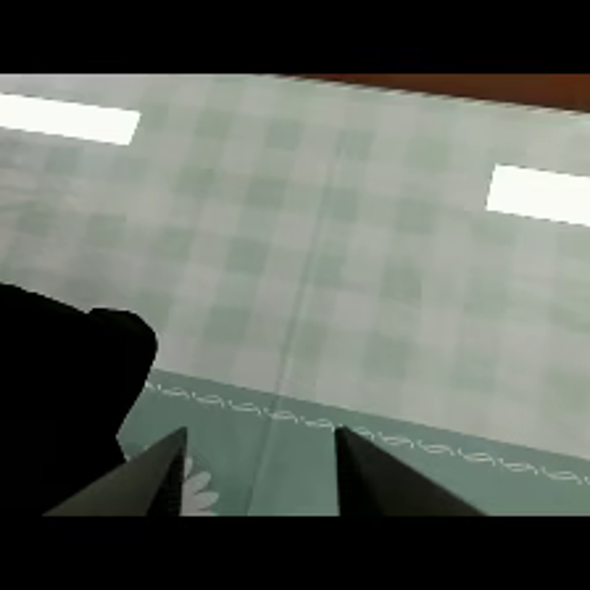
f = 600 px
Query: How far into the scene is the spot at (449, 393), counting from the camera, in mm?
Result: 553 millimetres
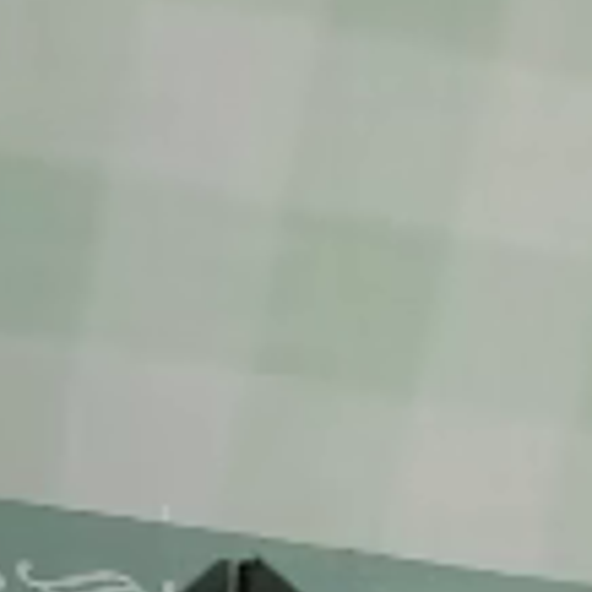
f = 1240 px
Query: How far into the scene is the spot at (219, 252), counting from the camera, in mm?
Result: 301 millimetres
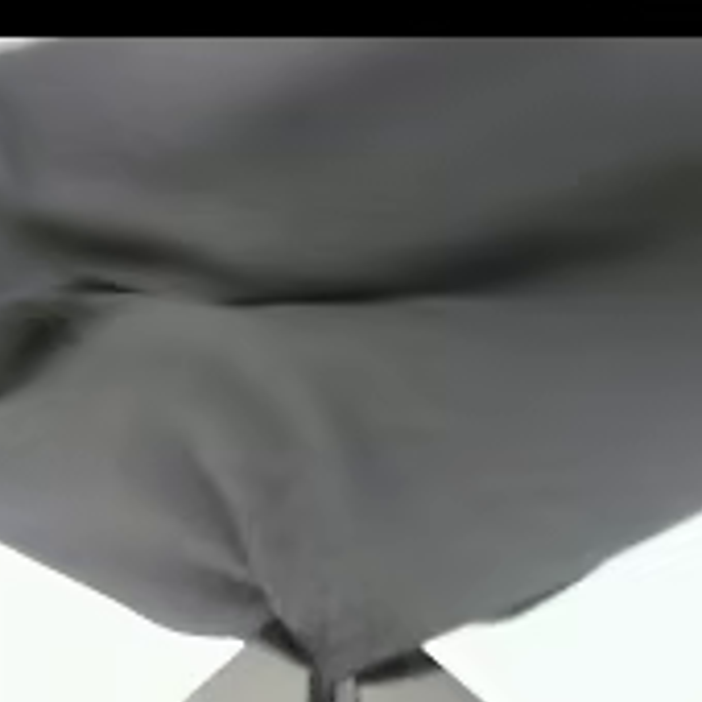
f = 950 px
Query: How far into the scene is the spot at (551, 675), counting from the camera, in mm?
Result: 371 millimetres
